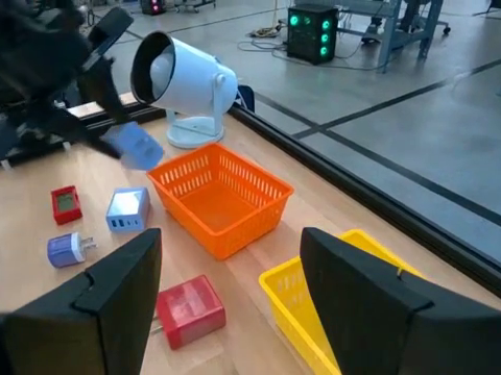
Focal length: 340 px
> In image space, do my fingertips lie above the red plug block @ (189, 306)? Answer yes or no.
Yes.
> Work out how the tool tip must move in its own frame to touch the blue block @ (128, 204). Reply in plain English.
You'd move 0.105 metres left, 0.117 metres down and 0.296 metres forward.
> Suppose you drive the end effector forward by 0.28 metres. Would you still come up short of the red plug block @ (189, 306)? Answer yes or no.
No
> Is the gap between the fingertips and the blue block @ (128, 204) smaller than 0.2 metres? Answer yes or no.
No
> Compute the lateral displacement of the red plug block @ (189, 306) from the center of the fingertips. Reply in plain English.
Around 0.023 metres left.
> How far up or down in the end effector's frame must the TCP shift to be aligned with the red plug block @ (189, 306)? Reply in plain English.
Move 0.152 metres down.
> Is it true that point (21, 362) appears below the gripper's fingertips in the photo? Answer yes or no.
Yes.
